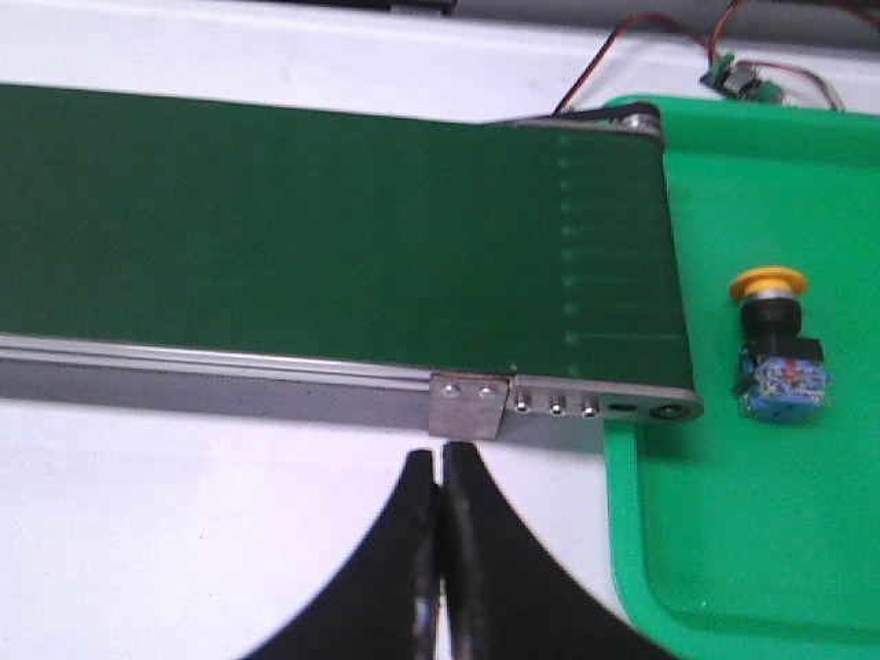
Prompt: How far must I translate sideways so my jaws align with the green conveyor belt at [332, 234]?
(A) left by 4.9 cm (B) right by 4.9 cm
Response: A

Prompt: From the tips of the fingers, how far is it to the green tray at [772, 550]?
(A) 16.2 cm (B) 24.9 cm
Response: B

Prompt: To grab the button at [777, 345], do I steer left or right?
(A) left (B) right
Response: B

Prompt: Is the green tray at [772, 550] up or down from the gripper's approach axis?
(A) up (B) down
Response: B

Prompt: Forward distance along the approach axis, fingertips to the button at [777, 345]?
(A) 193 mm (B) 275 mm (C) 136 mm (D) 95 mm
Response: A

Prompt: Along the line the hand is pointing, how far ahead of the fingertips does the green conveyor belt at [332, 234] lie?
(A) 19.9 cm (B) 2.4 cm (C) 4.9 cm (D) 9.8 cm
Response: A

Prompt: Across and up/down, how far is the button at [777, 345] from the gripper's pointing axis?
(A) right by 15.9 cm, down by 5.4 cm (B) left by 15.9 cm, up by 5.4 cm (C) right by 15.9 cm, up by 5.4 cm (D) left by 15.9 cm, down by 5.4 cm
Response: A

